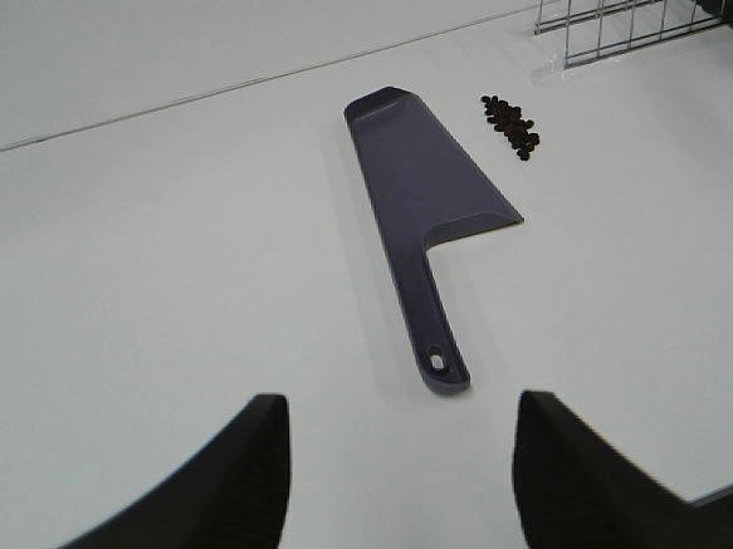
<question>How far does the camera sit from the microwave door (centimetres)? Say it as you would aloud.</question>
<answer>no microwave door in view</answer>
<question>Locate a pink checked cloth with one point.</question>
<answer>not in view</answer>
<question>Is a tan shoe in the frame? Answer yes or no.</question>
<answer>no</answer>
